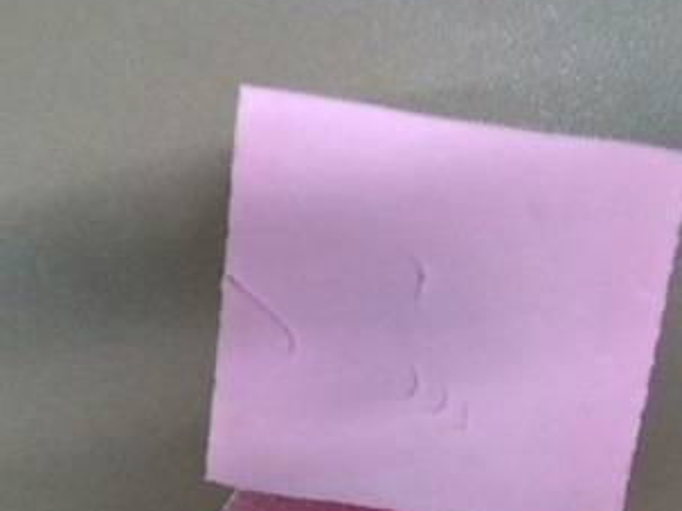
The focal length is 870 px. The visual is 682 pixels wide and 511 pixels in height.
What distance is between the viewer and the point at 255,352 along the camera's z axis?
4.85 inches

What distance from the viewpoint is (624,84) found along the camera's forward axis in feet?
0.55

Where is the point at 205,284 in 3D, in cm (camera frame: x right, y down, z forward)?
(-2.7, 0.6, 18.4)

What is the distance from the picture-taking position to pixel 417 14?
172mm

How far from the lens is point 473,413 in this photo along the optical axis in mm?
120

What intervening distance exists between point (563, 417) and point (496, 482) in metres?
0.01

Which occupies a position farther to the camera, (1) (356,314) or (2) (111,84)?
(2) (111,84)

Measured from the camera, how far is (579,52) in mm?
169

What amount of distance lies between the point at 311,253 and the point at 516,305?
0.03m

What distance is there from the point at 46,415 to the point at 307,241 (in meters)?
0.10

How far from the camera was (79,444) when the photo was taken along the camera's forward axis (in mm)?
192

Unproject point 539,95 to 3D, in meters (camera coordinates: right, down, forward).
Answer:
(0.039, -0.031, 0.171)

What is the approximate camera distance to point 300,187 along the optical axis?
4.71 inches

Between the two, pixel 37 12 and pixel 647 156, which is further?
pixel 37 12

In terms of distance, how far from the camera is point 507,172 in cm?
11.5

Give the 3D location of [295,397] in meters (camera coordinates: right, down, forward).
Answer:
(-0.006, 0.020, 0.124)

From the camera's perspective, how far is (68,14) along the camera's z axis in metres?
0.18

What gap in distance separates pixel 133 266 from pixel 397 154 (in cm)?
8.7

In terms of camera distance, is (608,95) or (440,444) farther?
(608,95)

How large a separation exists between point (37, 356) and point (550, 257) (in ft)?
0.40

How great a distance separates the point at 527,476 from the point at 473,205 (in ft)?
0.13
